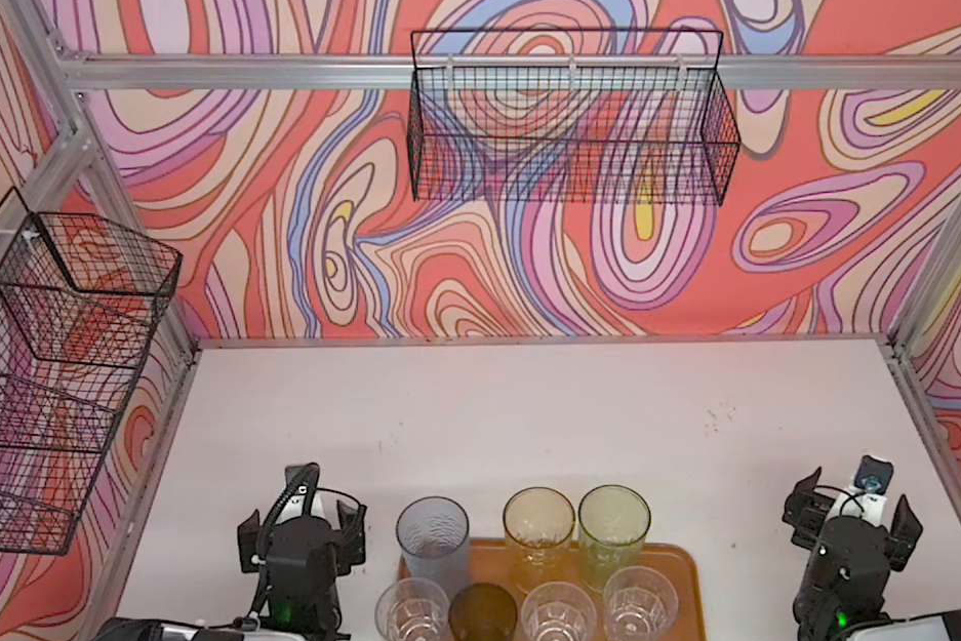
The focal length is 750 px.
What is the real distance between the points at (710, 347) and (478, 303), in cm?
38.2
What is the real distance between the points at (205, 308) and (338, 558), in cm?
56.3
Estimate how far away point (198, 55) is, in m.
0.91
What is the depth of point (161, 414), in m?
1.19
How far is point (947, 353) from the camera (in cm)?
116.4
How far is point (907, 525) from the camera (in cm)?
81.5
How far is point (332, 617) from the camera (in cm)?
77.0
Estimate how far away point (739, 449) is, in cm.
113.5
